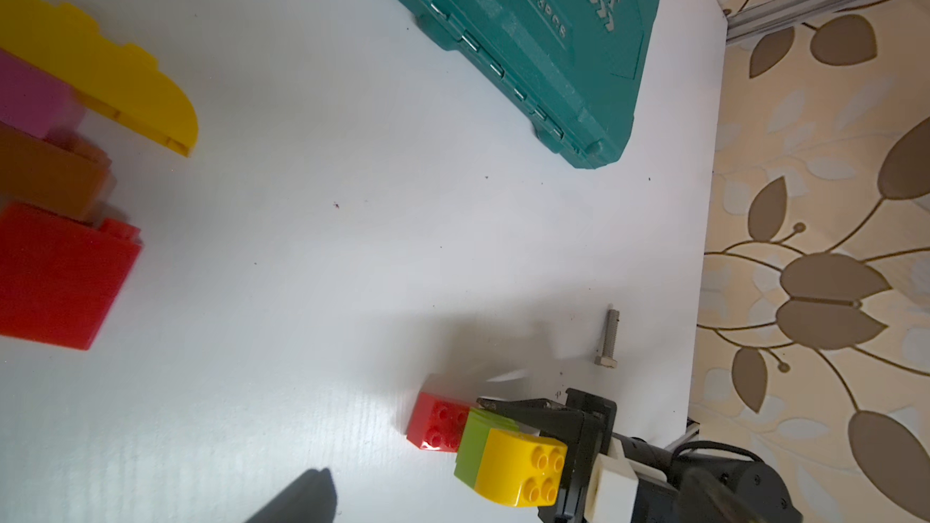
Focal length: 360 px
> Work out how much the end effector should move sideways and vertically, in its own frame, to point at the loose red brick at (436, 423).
left 4.8 centimeters, down 10.1 centimeters
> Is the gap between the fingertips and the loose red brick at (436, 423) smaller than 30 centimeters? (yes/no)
yes
